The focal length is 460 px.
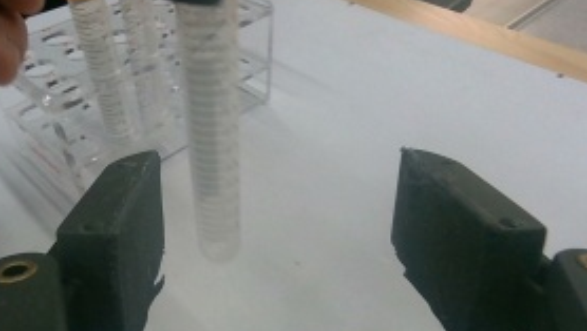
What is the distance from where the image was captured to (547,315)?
0.239ft

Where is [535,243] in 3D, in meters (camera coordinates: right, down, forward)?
(0.038, 0.012, 0.075)

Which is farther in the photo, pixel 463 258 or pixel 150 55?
pixel 150 55

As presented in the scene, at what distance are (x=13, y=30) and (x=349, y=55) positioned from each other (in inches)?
11.73

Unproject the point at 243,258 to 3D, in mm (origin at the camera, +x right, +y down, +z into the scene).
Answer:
(-26, 47, 231)

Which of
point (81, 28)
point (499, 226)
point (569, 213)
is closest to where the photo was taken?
point (499, 226)

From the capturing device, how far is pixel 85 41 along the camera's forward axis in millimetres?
213

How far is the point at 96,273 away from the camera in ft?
0.225

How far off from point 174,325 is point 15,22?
138 millimetres

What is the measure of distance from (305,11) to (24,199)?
1.027 feet

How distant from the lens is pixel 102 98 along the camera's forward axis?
0.231 meters

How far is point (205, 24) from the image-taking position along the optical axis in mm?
120

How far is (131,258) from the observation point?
2.96 inches

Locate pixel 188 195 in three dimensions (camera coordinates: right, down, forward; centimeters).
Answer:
(-6.1, 1.7, 26.1)

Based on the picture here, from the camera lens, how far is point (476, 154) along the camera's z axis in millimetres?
306

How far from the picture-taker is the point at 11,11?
0.131 m

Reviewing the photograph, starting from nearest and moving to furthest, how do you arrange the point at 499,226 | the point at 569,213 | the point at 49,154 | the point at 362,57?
the point at 499,226 → the point at 49,154 → the point at 569,213 → the point at 362,57

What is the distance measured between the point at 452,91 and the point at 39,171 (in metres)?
0.296

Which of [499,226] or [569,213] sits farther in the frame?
[569,213]

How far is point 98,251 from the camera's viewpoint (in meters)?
0.068

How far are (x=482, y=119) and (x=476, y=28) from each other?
194 millimetres

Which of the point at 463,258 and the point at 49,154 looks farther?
the point at 49,154

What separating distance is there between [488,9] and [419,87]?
212.4 cm
